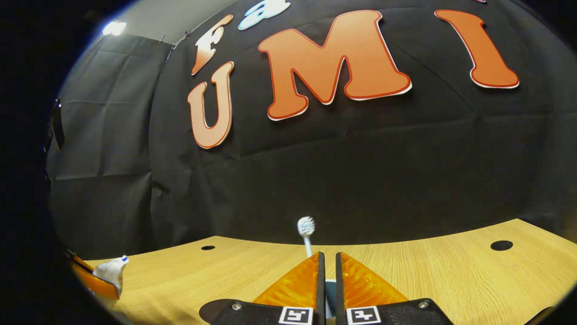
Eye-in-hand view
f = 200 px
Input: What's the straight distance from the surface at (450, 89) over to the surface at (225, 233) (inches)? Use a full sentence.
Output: The estimated distance from the surface at (225, 233) to the surface at (450, 89) is 36.3in.
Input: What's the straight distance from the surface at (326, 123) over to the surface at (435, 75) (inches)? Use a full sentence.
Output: The estimated distance from the surface at (435, 75) to the surface at (326, 123) is 11.6in.
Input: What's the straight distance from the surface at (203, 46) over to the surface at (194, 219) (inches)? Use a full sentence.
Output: The estimated distance from the surface at (194, 219) to the surface at (203, 46) is 33.9in.
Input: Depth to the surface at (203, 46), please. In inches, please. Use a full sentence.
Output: As far as I can tell, the surface at (203, 46) is 26.1in from the camera.
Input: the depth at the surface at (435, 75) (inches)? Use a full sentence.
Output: The estimated depth of the surface at (435, 75) from the camera is 11.5in.
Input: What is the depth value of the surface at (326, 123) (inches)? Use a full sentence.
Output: Looking through the camera, the surface at (326, 123) is about 17.5in away.
